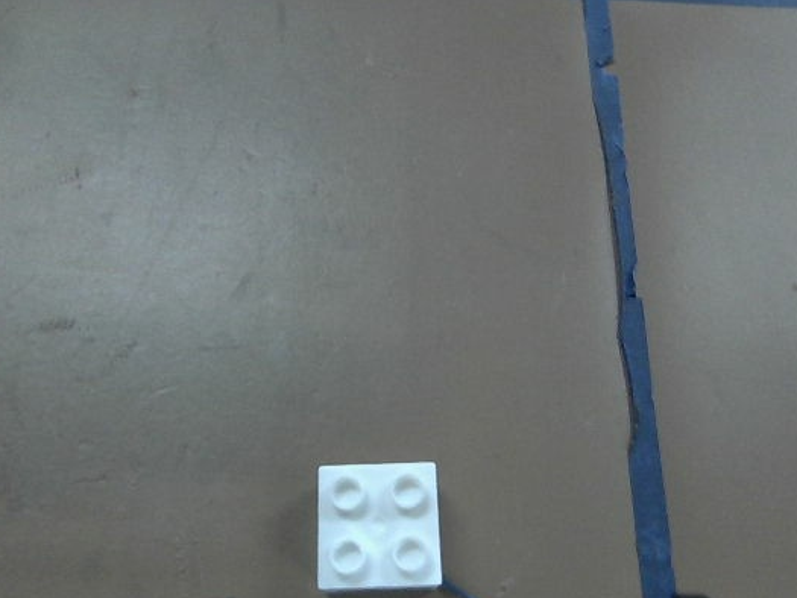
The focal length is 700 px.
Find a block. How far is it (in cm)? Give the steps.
Position in the image: (375, 509)
Edges: (375, 465), (380, 588)
Size in the image = sqrt((380 - 375)^2 + (588 - 465)^2) = 123 px
Real size ≈ 3.1 cm
Depth = focal length * real size / size in the image = 700 * 3.1 / 123 = 17.6 cm
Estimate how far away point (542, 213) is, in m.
0.238
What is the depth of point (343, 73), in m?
0.255
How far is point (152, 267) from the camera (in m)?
0.225
